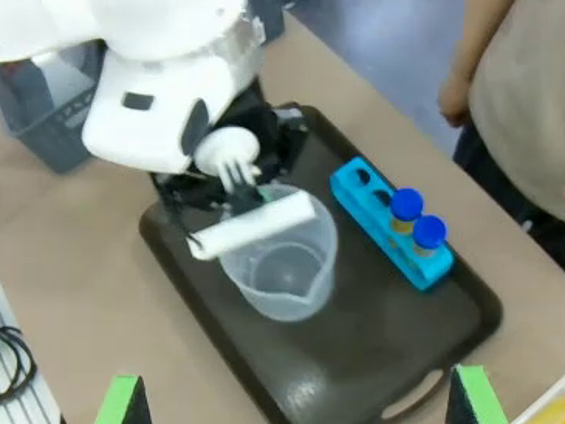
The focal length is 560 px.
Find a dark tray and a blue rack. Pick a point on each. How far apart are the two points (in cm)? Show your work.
Dark tray: pixel (325, 375), depth ≈ 62.0 cm
Blue rack: pixel (359, 189), depth ≈ 65.5 cm
Offset in the image plane ≈ 21.5 cm
Depth offset = 65.5 − 62.0 = 3.5 cm
Total distance = √(offset in the image plane² + depth offset²) = √(21.5² + 3.5²) = 21.8 cm
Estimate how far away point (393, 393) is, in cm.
60.0
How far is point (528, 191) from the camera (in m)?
0.712
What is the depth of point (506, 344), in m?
0.606
